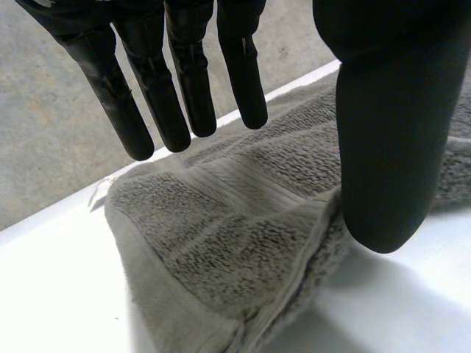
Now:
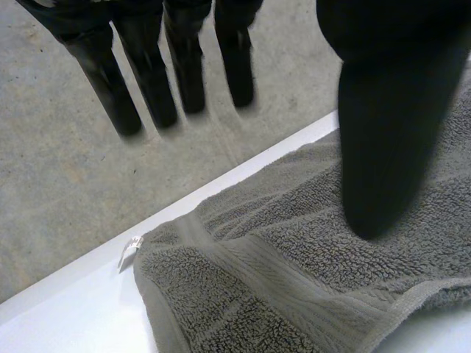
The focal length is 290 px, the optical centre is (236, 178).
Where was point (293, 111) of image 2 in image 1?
[283, 61]
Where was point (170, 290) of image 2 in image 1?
[142, 218]
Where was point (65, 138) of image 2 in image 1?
[30, 73]
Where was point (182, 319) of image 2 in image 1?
[154, 242]
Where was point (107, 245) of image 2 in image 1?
[80, 193]
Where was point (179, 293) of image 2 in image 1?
[152, 221]
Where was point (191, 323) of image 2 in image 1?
[165, 244]
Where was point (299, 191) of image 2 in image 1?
[290, 116]
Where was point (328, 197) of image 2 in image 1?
[322, 118]
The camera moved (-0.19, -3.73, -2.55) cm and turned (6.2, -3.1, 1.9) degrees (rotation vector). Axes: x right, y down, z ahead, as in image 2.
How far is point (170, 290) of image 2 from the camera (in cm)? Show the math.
In image 1: (142, 218)
Lens distortion: small
Corrected for the turn = (142, 218) rotated by (-6.2, 3.1, -1.9) degrees = (159, 253)
Disparity in y = 253 - 290 = -37 px
Pixels from centre = 253 - 178 = 75 px
Depth = (focal length * move down - pixels from centre * move ahead) / disparity = (290 * (-3.73) - 75 * (-2.55)) / (-37) = (-1081.7 - (-191.25)) / (-37) = -890.45 / (-37) = 24.1 cm
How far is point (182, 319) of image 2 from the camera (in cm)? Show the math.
In image 1: (154, 242)
Lens distortion: small
Corrected for the turn = (154, 242) rotated by (-6.2, 3.1, -1.9) degrees = (171, 277)
Disparity in y = 277 - 319 = -42 px
Pixels from centre = 277 - 178 = 99 px
Depth = (focal length * move down - pixels from centre * move ahead) / disparity = (290 * (-3.73) - 99 * (-2.55)) / (-42) = (-1081.7 - (-252.45)) / (-42) = -829.25 / (-42) = 19.7 cm
